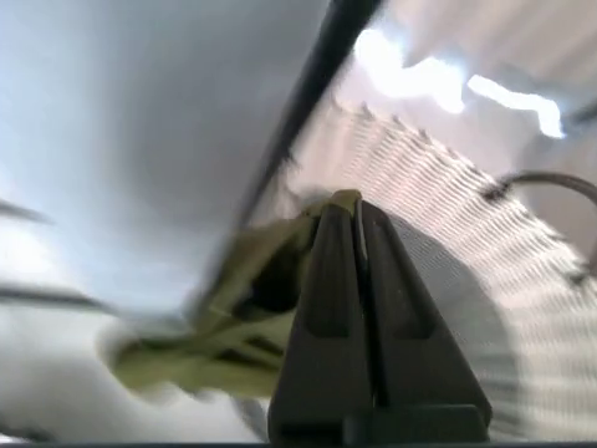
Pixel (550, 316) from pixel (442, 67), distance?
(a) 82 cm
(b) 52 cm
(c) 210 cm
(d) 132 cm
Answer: a
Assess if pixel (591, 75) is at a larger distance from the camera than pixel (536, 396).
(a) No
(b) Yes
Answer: b
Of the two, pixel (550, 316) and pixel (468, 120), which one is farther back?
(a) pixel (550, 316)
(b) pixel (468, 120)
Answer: b
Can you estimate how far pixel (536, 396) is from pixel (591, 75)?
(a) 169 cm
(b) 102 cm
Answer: b
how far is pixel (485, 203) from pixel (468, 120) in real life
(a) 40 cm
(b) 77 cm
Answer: b
